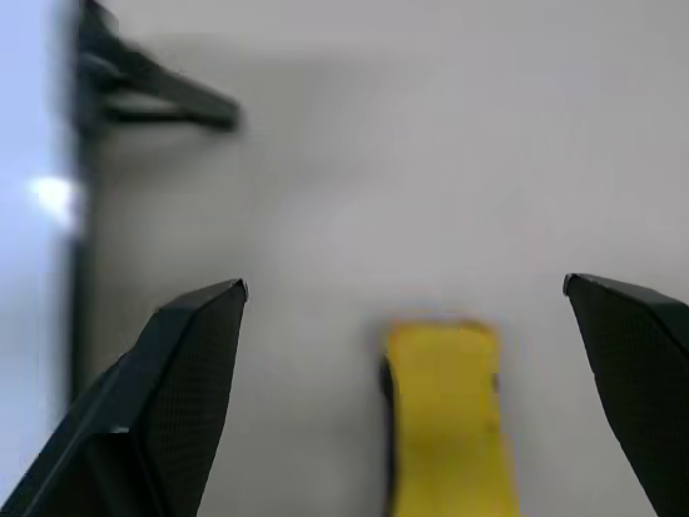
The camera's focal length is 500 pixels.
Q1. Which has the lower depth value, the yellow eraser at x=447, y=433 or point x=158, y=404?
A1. point x=158, y=404

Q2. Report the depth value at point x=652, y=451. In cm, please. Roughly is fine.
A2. 8 centimetres

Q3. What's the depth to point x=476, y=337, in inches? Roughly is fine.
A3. 7 inches

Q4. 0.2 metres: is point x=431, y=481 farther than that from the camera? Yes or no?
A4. no

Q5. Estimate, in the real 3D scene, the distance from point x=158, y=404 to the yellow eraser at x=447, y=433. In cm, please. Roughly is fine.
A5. 13 centimetres

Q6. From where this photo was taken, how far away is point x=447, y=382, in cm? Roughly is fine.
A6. 18 centimetres

